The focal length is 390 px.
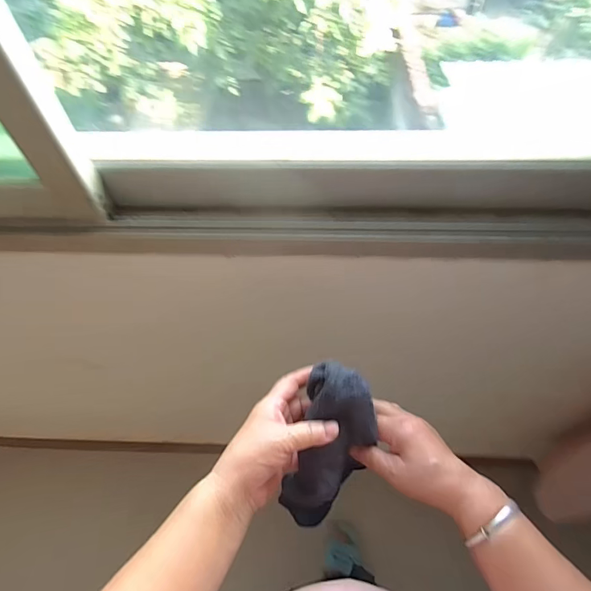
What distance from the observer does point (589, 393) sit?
80.8 cm

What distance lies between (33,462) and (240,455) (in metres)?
1.65

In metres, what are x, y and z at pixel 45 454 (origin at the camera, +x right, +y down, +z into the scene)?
(-0.998, 0.634, 1.569)

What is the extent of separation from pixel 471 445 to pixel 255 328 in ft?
2.82

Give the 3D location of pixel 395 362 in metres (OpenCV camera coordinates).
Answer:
(0.295, 0.198, 1.152)

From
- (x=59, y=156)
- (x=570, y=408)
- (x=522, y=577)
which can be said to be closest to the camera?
(x=522, y=577)

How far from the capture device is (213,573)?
0.961 ft

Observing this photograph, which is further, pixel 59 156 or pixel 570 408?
pixel 570 408

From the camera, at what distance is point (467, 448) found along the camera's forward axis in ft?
3.78

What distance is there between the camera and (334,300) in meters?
1.21

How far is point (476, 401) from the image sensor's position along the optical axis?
1065 mm

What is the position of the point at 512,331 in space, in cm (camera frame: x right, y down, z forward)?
(49.3, 8.2, 89.2)

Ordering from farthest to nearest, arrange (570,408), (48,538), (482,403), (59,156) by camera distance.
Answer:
(48,538) > (482,403) > (570,408) > (59,156)

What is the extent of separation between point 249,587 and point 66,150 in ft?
3.48

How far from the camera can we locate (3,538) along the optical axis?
4.688 feet

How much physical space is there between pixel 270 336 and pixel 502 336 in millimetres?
877

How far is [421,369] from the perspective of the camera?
3.669 feet

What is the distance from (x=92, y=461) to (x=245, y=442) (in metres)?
1.59

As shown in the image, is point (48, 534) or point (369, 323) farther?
point (48, 534)

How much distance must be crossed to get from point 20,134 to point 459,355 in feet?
3.29

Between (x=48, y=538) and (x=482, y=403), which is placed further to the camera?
(x=48, y=538)

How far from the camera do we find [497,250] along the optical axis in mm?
817

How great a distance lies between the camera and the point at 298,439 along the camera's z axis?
0.33 meters
